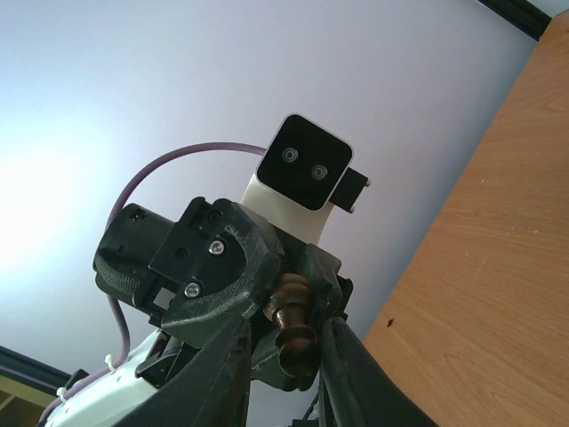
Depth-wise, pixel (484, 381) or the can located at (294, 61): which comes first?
no can visible
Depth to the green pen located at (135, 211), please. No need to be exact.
no green pen visible
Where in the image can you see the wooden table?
(499, 268)
